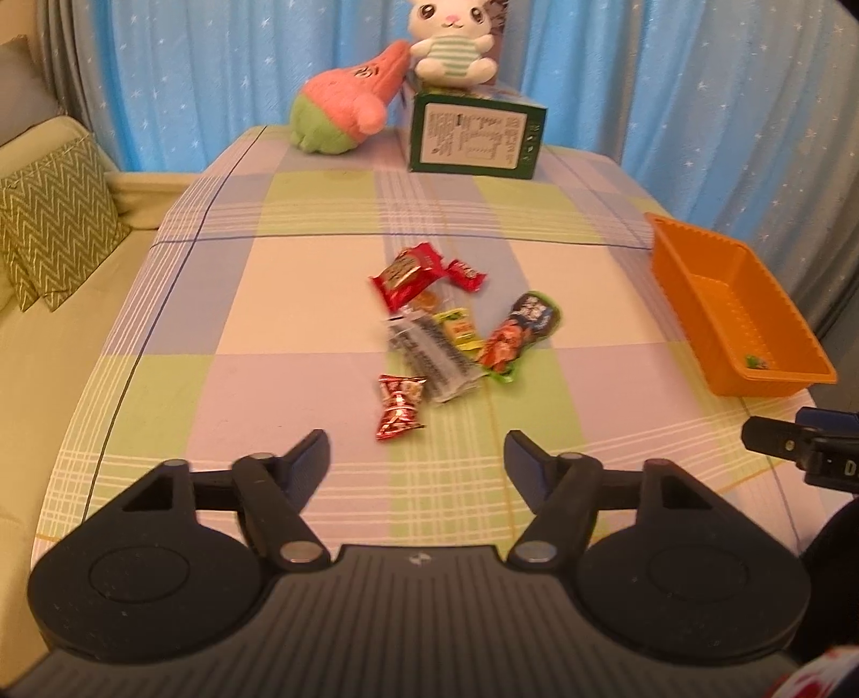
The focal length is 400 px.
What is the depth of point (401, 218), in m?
0.466
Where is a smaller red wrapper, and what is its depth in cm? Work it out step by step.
Position in the image: (401, 391)
Endpoints: (399, 434), (402, 376)
Span in the image = √((402 - 399)² + (434 - 376)²) = 58 px
Actual span ≈ 4.2 cm
Depth = focal length × actual span / span in the image = 400 × 4.2 / 58 = 29.0 cm
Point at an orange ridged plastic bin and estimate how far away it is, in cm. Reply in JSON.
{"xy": [732, 308], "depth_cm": 43.3}
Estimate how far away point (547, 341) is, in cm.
35.4
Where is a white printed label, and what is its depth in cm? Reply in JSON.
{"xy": [478, 137], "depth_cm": 53.5}
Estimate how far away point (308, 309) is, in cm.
35.2
